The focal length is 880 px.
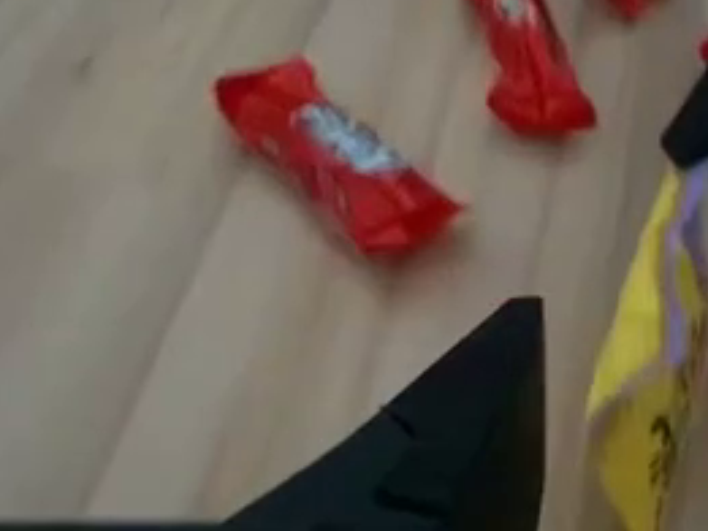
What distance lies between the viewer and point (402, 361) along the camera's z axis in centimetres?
24.3

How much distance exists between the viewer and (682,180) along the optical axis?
185 mm

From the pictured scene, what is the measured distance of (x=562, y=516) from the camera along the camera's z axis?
215mm

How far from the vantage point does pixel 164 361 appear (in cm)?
24.9

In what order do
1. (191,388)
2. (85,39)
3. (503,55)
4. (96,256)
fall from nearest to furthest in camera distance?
(191,388) < (96,256) < (503,55) < (85,39)

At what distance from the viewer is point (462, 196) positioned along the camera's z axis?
0.893 ft

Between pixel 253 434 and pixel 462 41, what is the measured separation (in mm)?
157

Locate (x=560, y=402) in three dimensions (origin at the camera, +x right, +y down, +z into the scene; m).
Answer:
(0.055, 0.037, 0.232)

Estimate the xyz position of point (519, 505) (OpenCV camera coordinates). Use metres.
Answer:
(0.016, 0.023, 0.085)

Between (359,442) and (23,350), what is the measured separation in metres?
0.201

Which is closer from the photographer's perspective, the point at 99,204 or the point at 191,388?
the point at 191,388

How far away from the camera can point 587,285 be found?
0.823 ft

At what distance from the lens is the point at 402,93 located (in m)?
0.299

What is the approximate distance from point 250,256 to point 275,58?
8.3 centimetres

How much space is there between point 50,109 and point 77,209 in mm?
44

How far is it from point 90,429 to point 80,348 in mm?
24

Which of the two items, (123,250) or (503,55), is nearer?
(123,250)

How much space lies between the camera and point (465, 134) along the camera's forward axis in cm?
28.7

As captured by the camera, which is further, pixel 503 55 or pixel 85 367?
pixel 503 55

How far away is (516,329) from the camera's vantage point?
9.3 centimetres

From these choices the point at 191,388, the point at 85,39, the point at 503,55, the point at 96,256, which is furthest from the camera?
the point at 85,39

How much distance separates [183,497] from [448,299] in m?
0.083

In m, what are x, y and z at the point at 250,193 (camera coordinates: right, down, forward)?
(-0.030, -0.022, 0.278)
